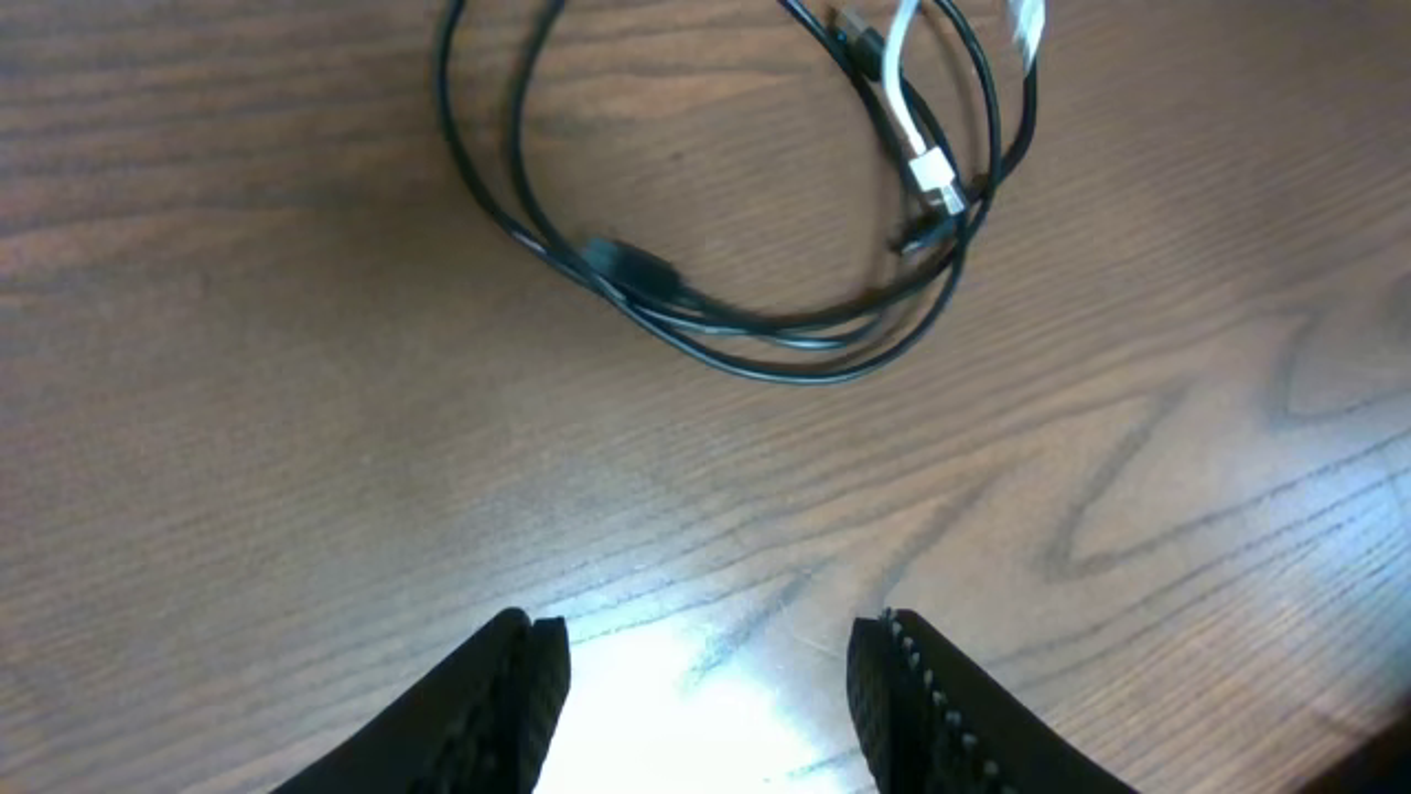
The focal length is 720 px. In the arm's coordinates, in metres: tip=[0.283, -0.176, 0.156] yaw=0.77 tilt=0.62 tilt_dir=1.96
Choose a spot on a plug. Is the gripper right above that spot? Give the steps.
Plug: pixel (927, 173)
Spot straight below the gripper: (587, 541)
Error right in the image ≈ 0.133 m
Error up in the image ≈ 0.148 m
Image right, in the arm's axes = (cos(yaw), sin(yaw)) = (cos(0.77), sin(0.77)) = (0.718, 0.696)
Image up, in the arm's axes = (-sin(yaw), cos(yaw)) = (-0.696, 0.718)
Move = error right × image right + error up × image up = 0.133 × (0.718, 0.696) + 0.148 × (-0.696, 0.718) = (-0.008, 0.199) m
Goal = tip + move = (0.283, -0.176) + (-0.008, 0.199) = (0.275, 0.023) m
Distance to move = √((-0.008)² + 0.199²) = 0.199 m
Lined up (within 0.02 m)? 0.199 ≥ 0.02, so no
